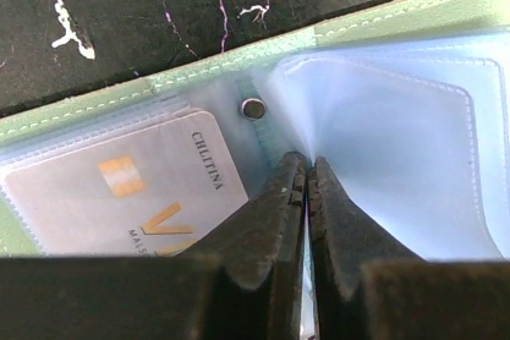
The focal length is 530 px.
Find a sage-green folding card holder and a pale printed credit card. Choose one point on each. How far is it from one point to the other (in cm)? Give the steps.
Sage-green folding card holder: pixel (493, 1), depth ≈ 13.3 cm
Pale printed credit card: pixel (130, 196), depth ≈ 13.9 cm
Difference across the image ≈ 10.6 cm
Depth difference = 13.9 − 13.3 = 0.6 cm
Straight-line distance = √(difference across the image² + depth difference²) = √(10.6² + 0.6²) = 10.6 cm
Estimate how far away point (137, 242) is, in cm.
14.4
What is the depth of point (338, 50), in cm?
13.3
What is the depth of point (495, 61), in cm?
13.1
